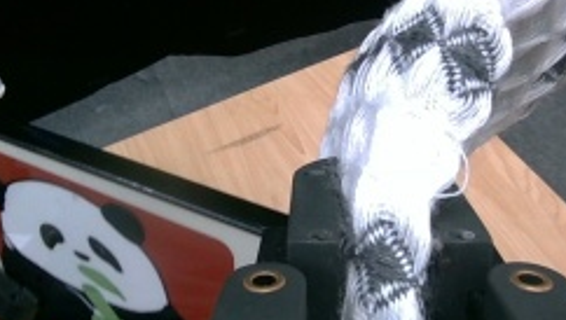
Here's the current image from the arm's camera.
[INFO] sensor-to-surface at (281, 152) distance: 56.5 centimeters.
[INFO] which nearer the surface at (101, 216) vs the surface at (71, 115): The surface at (101, 216).
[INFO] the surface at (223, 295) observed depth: 7.0 centimeters.
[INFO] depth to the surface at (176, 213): 17.9 centimeters.
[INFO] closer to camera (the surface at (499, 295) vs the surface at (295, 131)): The surface at (499, 295).
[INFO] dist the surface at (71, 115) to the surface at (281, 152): 110.1 centimeters.
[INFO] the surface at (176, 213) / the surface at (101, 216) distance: 4.1 centimeters.
